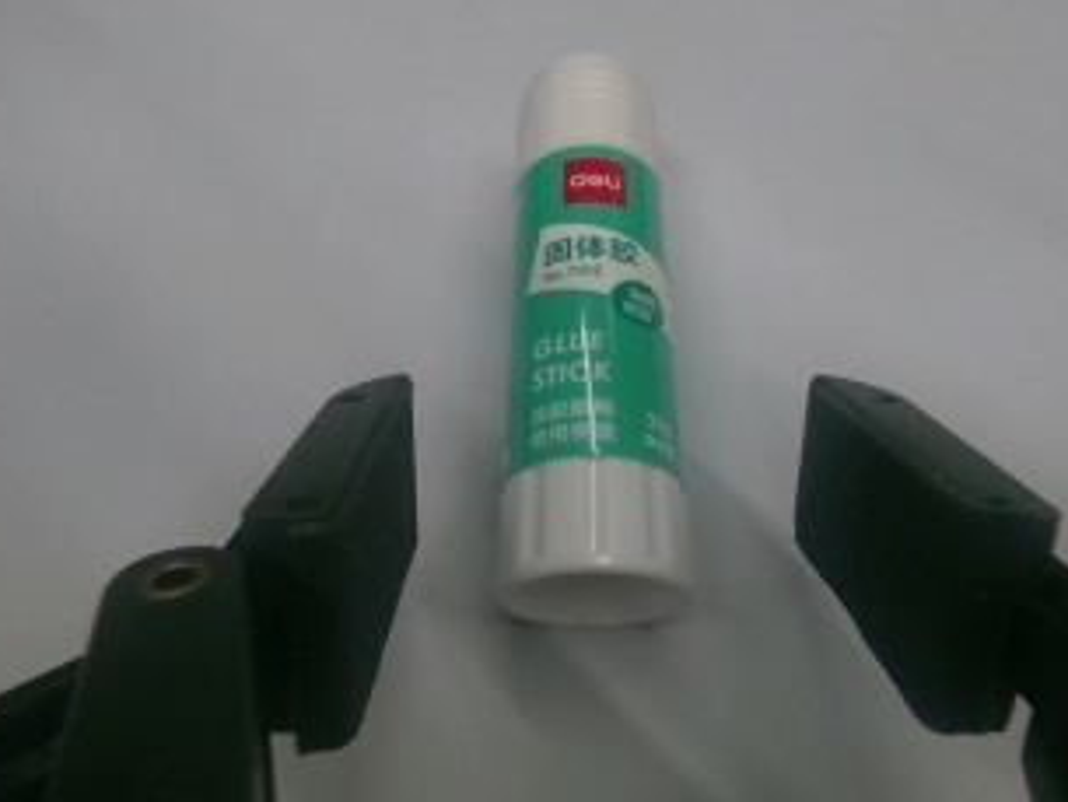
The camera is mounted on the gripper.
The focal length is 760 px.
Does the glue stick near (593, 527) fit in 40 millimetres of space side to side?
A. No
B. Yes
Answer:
B
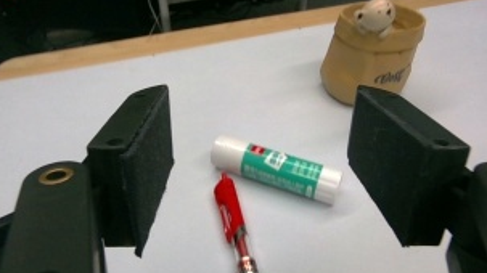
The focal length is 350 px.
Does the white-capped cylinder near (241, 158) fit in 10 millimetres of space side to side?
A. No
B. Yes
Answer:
A
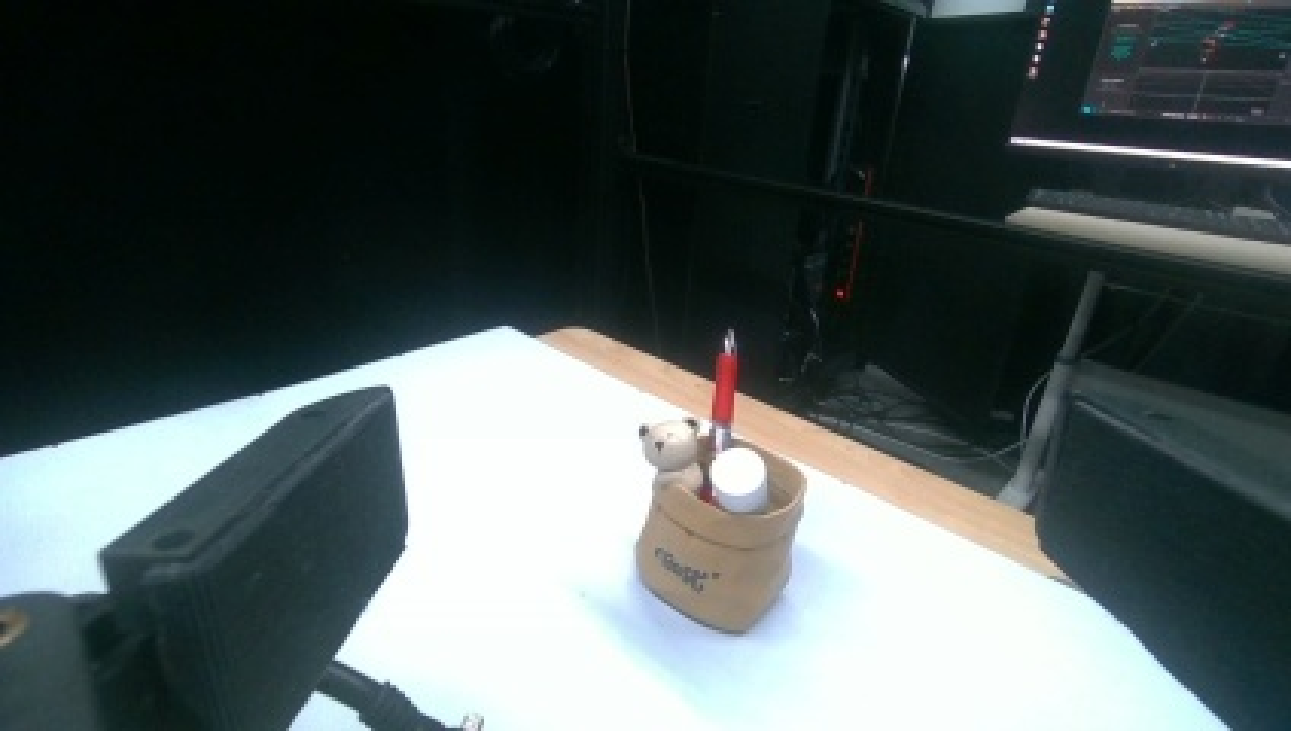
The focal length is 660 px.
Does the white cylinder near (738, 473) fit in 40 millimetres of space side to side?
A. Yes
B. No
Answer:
A
